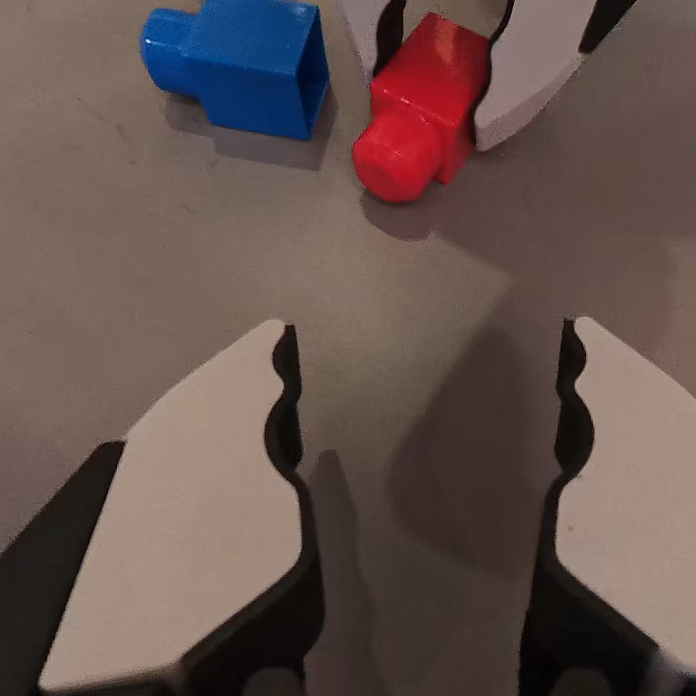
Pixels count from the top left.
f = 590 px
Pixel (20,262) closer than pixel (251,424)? no
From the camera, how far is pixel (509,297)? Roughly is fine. 19 centimeters
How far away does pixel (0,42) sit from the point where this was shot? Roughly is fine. 25 centimeters
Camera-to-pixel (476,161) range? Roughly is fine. 21 centimeters
